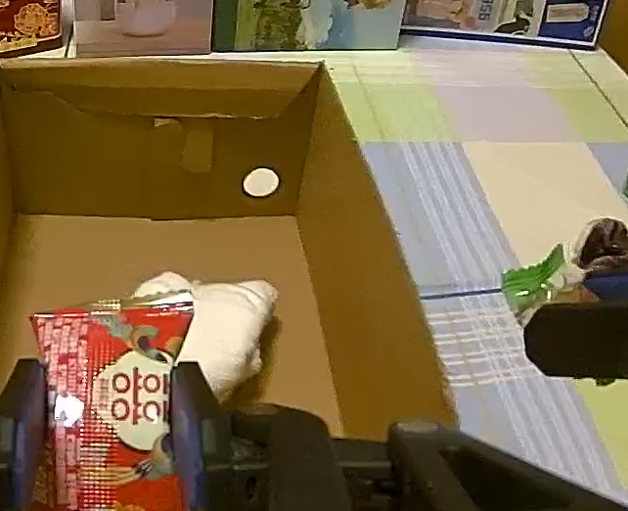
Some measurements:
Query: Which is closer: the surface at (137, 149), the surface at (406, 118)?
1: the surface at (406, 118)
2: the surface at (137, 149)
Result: 2
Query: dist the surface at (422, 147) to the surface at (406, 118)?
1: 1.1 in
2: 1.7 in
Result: 2
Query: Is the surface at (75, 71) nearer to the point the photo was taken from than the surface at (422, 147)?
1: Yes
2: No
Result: 1
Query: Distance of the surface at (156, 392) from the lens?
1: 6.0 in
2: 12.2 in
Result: 1
